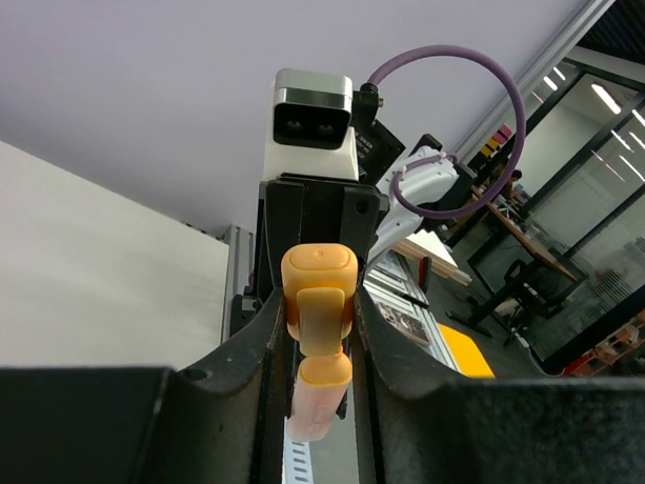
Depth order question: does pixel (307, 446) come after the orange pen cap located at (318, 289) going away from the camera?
Yes
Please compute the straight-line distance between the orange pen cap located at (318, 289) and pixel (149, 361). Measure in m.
Just about 0.43 m.
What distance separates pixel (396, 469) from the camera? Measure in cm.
Looks like 6 cm.
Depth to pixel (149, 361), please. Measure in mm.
Pixel (149, 361) sits about 483 mm away.
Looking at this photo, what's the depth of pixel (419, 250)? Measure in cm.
121 cm or so.
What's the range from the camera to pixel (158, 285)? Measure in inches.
I'd say 23 in.
